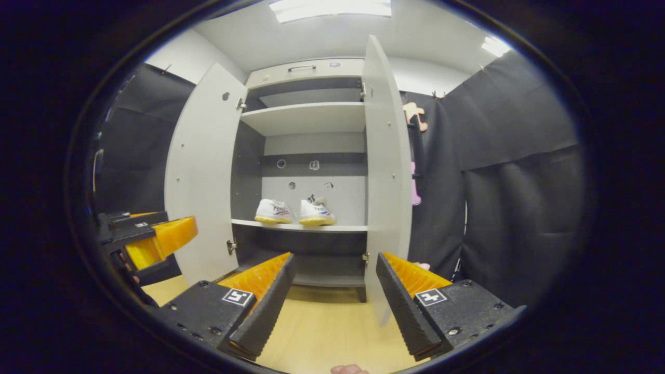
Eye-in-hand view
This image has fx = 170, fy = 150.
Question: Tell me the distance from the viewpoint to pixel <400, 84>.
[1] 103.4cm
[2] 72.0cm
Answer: 1

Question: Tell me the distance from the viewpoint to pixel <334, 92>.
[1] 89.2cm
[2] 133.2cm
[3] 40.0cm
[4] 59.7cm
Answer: 4

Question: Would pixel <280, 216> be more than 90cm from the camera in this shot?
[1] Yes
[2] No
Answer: 2

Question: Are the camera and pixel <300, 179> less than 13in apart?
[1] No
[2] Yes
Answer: 1

